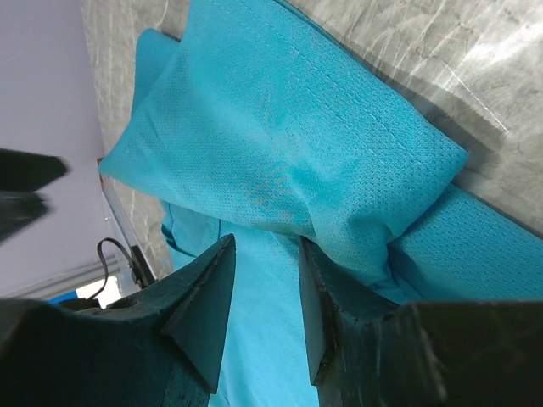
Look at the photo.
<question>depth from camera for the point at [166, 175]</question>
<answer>roughly 17.0 cm</answer>
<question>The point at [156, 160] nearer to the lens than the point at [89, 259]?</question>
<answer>yes</answer>
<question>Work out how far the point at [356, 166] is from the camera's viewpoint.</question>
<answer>roughly 9.5 cm</answer>
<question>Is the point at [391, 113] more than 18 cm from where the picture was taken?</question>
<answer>no</answer>
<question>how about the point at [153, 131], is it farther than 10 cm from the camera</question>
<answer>yes</answer>
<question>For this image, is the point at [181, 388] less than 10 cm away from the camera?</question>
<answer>yes</answer>
